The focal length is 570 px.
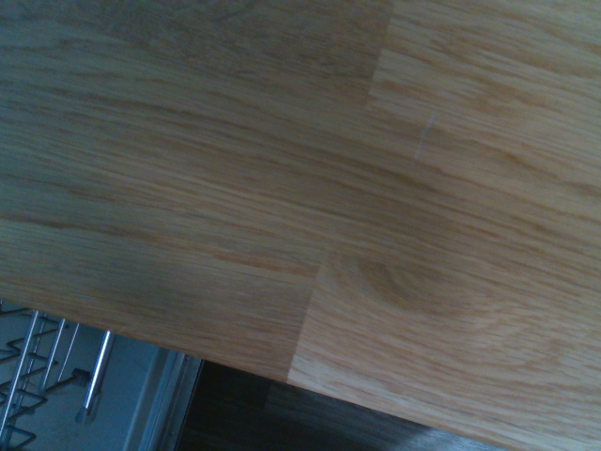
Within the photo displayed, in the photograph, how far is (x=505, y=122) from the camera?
0.21 m

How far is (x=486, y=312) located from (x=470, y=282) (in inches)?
0.48

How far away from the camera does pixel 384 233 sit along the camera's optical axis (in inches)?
8.15

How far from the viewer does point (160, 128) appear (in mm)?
207

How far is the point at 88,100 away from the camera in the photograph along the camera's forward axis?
0.21 metres

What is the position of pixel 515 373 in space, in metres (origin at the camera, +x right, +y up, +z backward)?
(0.077, -0.055, -0.206)

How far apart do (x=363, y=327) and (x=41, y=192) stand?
0.13 metres

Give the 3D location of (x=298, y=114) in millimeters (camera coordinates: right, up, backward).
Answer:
(-1, 39, -208)

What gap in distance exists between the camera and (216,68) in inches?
8.21

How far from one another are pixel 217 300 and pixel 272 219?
35 millimetres

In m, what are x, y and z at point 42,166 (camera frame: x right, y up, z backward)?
(-0.093, 0.019, -0.206)

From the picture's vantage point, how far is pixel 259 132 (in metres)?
0.21

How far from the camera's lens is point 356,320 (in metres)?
0.21

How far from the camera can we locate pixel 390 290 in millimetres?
207

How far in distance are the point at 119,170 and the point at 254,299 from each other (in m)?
0.07

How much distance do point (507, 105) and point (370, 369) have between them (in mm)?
108

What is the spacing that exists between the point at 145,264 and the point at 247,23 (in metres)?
0.10

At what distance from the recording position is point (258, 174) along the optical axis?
0.21m
